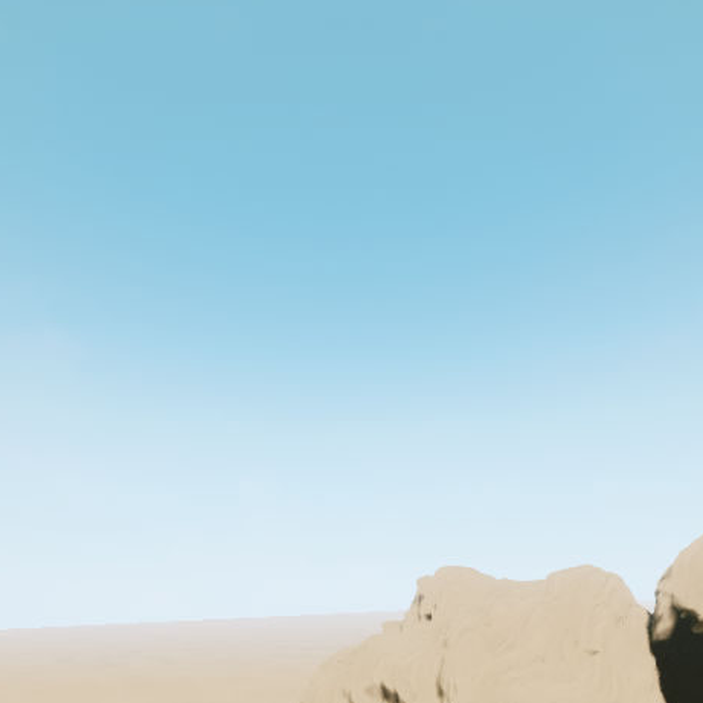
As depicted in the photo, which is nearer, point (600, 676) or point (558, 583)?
point (600, 676)

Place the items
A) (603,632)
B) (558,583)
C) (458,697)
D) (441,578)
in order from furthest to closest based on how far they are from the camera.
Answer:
(441,578)
(558,583)
(603,632)
(458,697)

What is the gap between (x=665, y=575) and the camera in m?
49.0

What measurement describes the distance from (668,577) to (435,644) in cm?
2468

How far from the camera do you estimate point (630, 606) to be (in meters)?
50.4

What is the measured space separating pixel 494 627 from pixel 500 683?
6505mm

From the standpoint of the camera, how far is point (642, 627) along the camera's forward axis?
4858cm

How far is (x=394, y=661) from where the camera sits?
51218 millimetres

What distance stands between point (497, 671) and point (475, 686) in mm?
2706

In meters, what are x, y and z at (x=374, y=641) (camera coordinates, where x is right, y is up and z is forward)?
(2.87, -32.45, 55.58)

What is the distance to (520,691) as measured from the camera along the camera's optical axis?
1726 inches

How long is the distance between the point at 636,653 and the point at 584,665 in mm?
5013

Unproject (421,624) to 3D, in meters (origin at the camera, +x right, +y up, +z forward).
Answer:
(9.24, -34.67, 62.66)

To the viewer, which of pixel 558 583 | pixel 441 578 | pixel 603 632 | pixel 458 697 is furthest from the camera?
pixel 441 578

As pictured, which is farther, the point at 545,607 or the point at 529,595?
the point at 529,595

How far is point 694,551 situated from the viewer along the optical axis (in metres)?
47.7

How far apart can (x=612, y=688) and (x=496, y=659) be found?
35.1 ft

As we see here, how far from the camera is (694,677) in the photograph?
142 feet

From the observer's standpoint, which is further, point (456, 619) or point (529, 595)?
point (529, 595)

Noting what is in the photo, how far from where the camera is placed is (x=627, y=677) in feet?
147

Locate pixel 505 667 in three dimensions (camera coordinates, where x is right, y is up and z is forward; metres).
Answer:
(14.73, -29.71, 46.16)

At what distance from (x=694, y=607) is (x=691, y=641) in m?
3.45

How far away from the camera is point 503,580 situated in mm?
67049
